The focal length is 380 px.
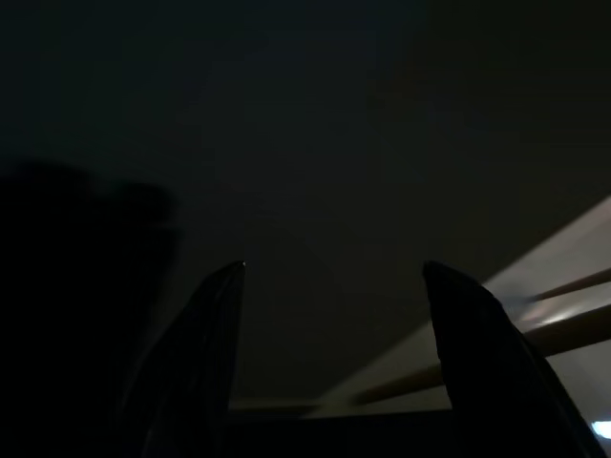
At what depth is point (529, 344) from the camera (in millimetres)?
73

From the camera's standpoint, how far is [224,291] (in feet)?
0.29
